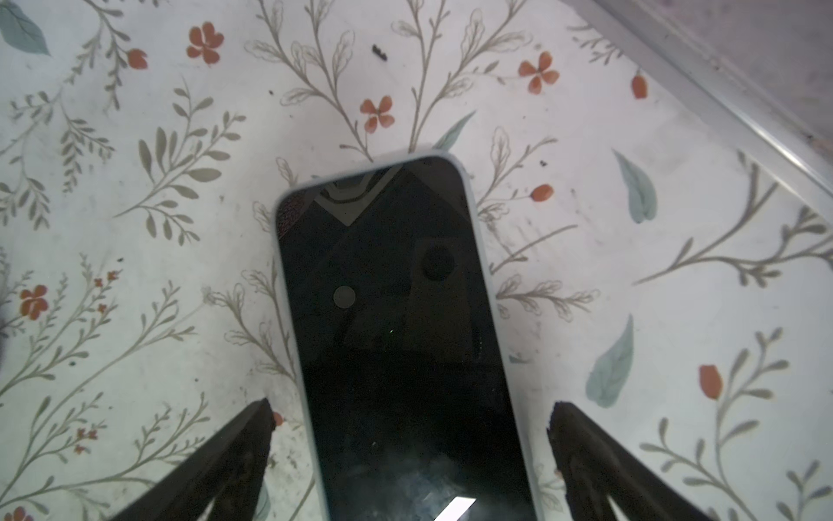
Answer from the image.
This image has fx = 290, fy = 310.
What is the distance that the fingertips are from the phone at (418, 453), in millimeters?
About 22 mm.
